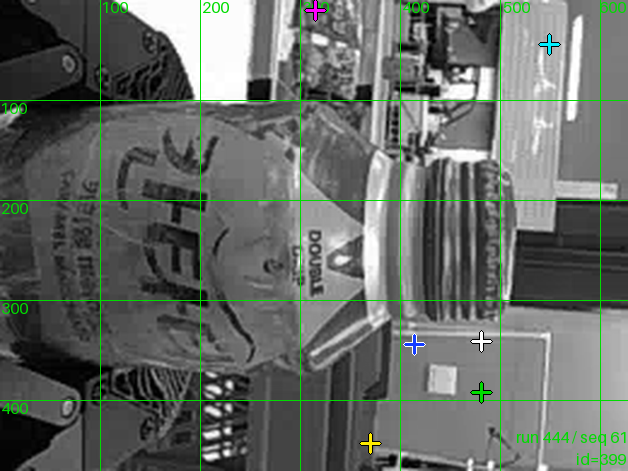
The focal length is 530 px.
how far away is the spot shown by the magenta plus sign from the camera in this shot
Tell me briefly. Approximately 1.54 m.
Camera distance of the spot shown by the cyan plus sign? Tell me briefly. 1.48 m.
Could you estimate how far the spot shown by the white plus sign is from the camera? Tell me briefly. 2.24 m.
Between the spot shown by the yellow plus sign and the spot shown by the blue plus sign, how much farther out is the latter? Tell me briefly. Estimated 1.71 m.
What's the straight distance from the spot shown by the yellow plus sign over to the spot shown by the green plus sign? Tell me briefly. My estimate is 1.83 m.
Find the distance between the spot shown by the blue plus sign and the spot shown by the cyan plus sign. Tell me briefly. 1.37 m
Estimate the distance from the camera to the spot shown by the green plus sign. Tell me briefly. It's roughly 2.24 m from the lens.
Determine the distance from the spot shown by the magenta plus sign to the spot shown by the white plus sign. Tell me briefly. Looks like 1.52 m.
